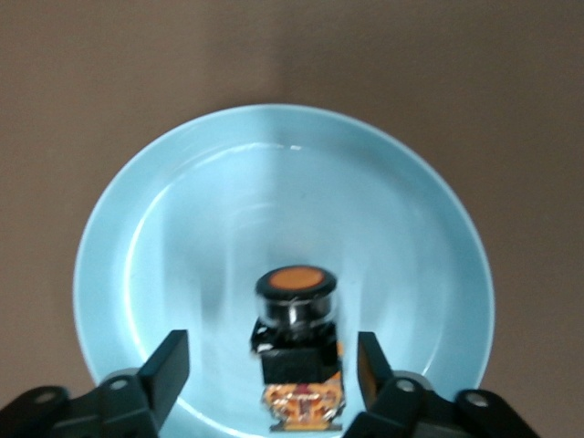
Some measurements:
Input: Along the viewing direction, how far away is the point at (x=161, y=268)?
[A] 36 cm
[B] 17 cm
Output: B
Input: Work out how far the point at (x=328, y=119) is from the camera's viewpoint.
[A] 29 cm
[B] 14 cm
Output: B
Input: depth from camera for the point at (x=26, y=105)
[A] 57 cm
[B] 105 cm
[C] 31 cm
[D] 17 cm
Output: D
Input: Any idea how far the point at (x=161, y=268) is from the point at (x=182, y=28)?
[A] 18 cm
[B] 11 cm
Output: B
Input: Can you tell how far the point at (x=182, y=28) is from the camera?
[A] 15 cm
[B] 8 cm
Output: A
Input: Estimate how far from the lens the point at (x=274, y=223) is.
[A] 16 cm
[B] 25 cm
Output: A
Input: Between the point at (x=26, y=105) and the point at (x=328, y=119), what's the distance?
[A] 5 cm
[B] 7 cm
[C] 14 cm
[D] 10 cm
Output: C
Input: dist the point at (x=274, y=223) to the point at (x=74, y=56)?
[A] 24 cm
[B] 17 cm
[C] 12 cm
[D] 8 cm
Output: C
